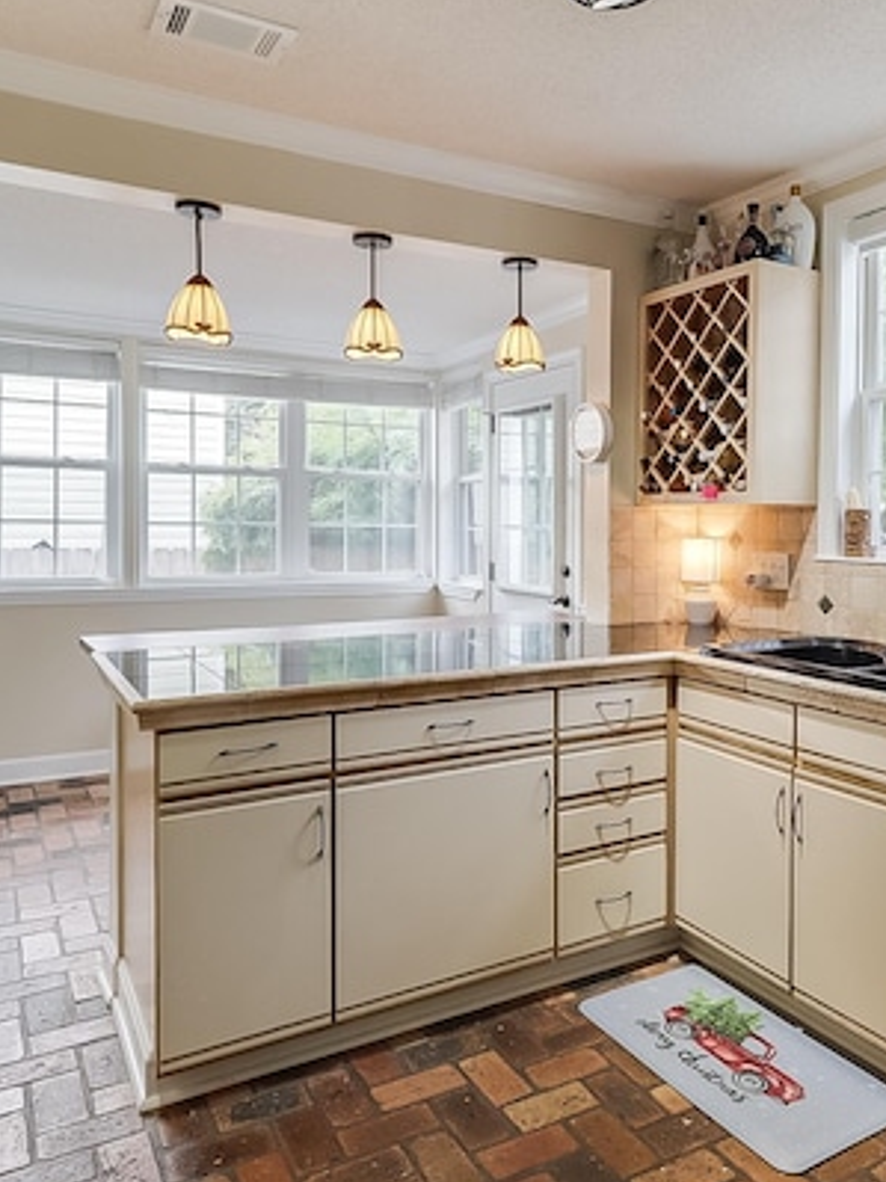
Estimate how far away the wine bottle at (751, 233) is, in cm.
311.7
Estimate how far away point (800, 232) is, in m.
3.132
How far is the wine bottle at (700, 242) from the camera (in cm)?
330.1
